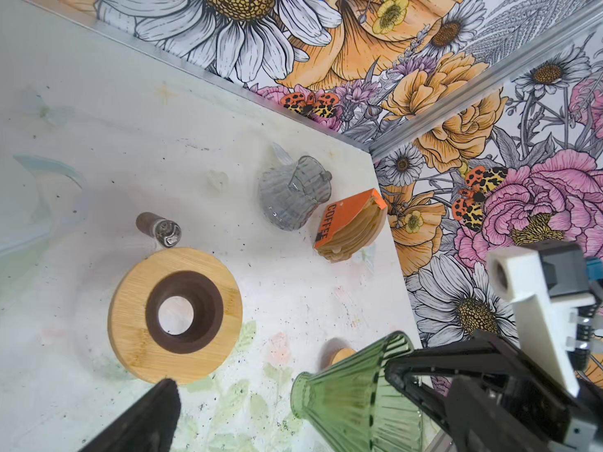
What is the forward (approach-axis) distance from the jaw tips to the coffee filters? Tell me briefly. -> 15.9 in along the approach axis.
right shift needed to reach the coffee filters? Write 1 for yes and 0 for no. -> 1
